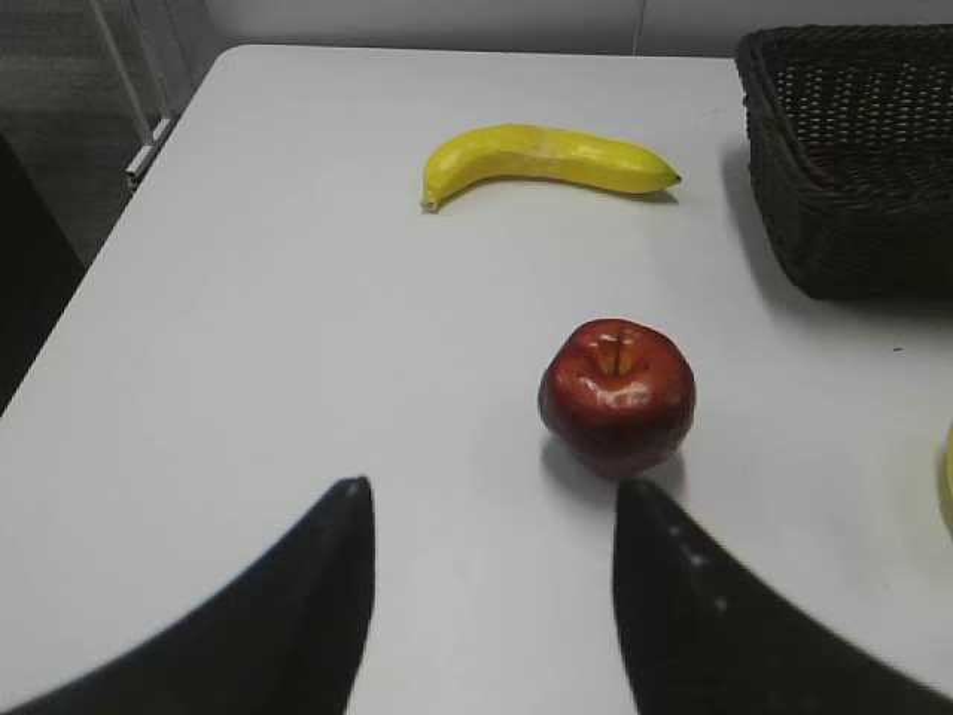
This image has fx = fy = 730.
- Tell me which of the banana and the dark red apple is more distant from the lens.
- the banana
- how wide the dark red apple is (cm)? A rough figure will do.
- 7 cm
